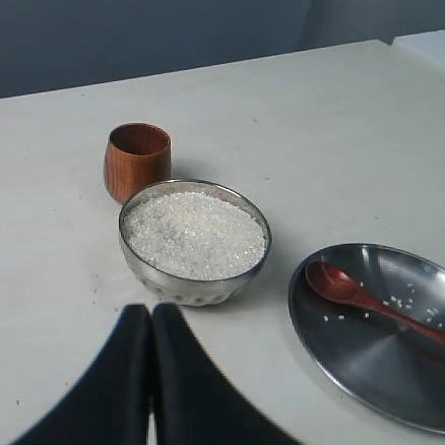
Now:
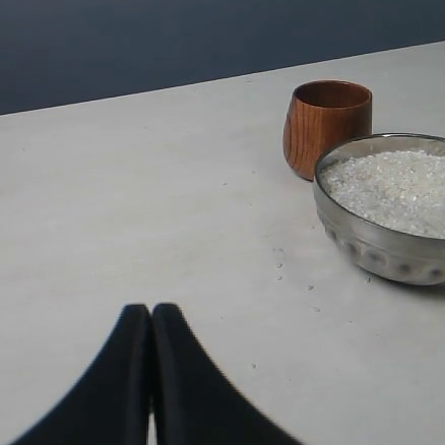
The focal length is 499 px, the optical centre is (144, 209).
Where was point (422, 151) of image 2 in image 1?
[202, 193]
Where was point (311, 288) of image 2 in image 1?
[116, 310]
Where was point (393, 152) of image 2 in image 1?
[183, 193]
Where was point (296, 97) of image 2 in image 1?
[111, 141]
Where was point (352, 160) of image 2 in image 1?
[151, 200]
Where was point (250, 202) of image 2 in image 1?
[75, 229]
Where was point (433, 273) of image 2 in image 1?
[197, 300]
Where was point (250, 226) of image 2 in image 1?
[73, 253]
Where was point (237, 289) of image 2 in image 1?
[58, 315]
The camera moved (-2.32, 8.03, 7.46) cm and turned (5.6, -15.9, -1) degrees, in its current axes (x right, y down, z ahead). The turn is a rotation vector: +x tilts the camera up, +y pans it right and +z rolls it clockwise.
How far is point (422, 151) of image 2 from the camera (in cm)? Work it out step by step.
Match in image 1: (202, 193)
Lens distortion: small
Corrected for the turn = (202, 193) rotated by (-5.6, 15.9, 1) degrees = (351, 245)
Disparity in y = 245 - 151 = 94 px
Pixels from centre = 245 - 209 = 36 px
Depth = (focal length * move down - pixels from centre * move ahead) / disparity = (499 * 8.03 - 36 * 7.46) / 94 = (4006.97 - 268.56) / 94 = 3738.41 / 94 = 39.8 cm
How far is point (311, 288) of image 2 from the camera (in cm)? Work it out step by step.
Match in image 1: (116, 310)
Lens distortion: small
Corrected for the turn = (116, 310) rotated by (-5.6, 15.9, 1) degrees = (255, 366)
Disparity in y = 366 - 288 = 78 px
Pixels from centre = 366 - 209 = 157 px
Depth = (focal length * move down - pixels from centre * move ahead) / disparity = (499 * 8.03 - 157 * 7.46) / 78 = (4006.97 - 1171.22) / 78 = 2835.75 / 78 = 36.4 cm
